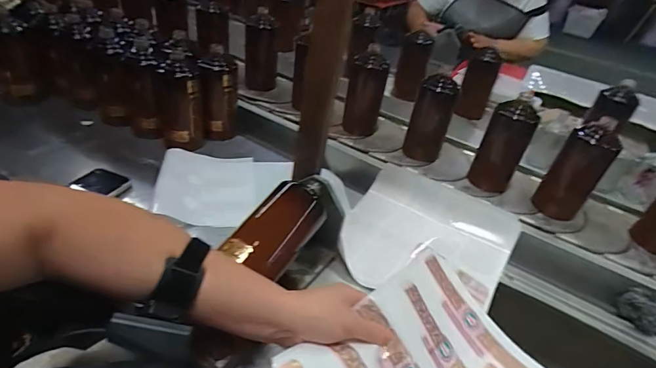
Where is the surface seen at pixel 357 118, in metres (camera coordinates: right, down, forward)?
(0.076, -0.165, 0.981)

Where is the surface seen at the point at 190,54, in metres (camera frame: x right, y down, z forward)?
(-0.263, -0.248, 0.741)

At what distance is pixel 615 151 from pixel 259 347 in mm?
653

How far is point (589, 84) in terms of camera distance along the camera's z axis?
5.014 feet

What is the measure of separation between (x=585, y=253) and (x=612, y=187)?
0.24 meters

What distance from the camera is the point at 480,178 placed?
80.3cm

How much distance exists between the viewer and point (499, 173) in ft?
2.58

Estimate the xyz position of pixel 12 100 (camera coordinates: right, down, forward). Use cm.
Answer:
(-65.4, -17.3, 80.3)

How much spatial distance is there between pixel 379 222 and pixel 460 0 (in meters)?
1.17

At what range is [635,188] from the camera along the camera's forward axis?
79.1 cm

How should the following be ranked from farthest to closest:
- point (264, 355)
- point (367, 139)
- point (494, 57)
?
1. point (494, 57)
2. point (367, 139)
3. point (264, 355)

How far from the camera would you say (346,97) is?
3.147ft

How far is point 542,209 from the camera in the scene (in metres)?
0.74

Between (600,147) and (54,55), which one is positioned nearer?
(600,147)

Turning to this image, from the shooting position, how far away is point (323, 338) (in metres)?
0.40

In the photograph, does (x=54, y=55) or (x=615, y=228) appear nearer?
(x=615, y=228)

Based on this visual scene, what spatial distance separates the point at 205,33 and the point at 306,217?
886 mm

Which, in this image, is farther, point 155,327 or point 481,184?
point 481,184

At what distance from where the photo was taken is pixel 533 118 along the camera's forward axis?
2.287 ft

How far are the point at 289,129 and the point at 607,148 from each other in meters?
0.59

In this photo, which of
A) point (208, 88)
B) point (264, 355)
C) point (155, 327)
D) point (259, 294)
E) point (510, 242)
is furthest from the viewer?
point (208, 88)

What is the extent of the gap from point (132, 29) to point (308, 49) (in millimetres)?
358

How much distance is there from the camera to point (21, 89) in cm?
80.5
